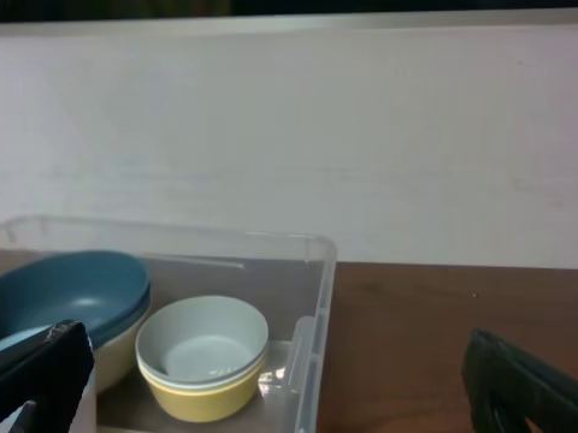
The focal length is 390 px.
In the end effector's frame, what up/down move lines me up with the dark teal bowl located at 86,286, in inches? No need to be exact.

7 inches down

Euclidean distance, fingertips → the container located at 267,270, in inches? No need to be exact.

~12 inches

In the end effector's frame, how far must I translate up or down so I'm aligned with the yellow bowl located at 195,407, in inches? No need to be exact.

8 inches down

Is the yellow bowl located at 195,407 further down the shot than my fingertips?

yep

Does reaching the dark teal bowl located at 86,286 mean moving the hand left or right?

left

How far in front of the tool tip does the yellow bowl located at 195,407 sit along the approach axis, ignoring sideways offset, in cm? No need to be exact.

~15 centimeters

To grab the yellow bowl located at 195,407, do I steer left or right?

left

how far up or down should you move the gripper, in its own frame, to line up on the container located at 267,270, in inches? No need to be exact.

6 inches down

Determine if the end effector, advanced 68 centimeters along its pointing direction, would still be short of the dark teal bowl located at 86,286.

nope

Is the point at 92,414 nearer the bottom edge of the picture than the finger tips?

yep

